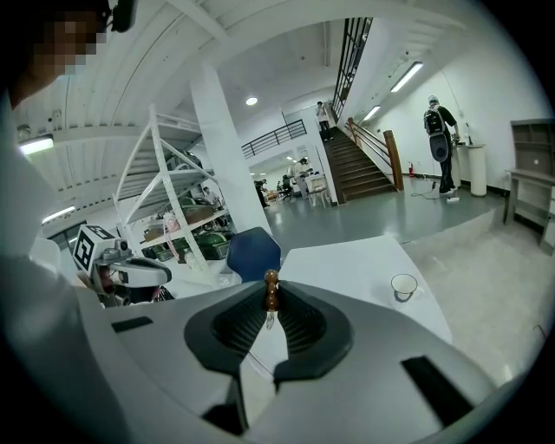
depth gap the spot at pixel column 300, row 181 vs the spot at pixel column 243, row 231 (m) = 3.29
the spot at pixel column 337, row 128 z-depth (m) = 5.11
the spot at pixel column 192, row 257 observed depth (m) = 1.02
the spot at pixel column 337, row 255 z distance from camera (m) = 0.65
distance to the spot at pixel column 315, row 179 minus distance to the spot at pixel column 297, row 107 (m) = -2.86
